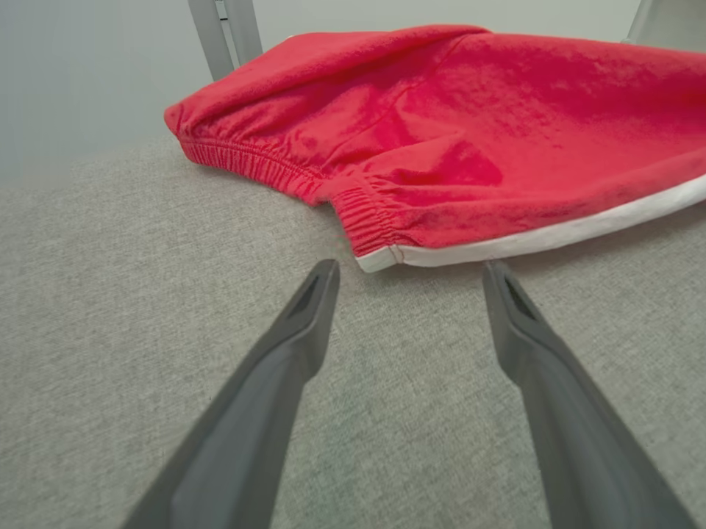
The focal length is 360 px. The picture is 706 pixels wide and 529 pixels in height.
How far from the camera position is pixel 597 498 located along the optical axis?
0.161 ft

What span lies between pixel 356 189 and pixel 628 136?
0.171 meters

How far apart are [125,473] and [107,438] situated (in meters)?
0.014

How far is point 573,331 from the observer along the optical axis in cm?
13.4

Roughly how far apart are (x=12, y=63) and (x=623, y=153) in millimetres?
650

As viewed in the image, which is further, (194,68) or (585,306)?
(194,68)

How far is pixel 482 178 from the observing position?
0.610ft

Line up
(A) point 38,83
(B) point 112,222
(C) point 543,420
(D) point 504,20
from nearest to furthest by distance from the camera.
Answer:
1. (C) point 543,420
2. (B) point 112,222
3. (A) point 38,83
4. (D) point 504,20

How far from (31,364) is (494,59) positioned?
0.269 m

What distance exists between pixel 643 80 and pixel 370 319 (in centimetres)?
20.8

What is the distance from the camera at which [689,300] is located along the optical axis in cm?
13.9

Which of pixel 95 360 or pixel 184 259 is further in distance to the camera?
pixel 184 259

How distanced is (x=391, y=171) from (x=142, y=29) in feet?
1.656

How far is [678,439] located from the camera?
10.6 centimetres

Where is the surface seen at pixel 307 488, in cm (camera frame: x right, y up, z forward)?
(-1.3, -6.6, 10.9)

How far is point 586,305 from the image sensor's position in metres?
0.141

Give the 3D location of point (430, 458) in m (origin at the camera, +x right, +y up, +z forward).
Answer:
(0.024, -0.060, 0.111)

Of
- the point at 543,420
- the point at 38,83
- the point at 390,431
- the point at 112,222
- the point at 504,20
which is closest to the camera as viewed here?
the point at 543,420

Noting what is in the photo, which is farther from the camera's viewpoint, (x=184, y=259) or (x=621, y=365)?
(x=184, y=259)

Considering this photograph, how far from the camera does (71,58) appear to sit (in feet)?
1.545

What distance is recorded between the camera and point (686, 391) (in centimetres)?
11.5

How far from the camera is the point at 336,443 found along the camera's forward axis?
0.116 m

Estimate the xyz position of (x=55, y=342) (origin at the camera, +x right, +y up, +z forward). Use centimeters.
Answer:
(-11.5, -3.0, 15.1)
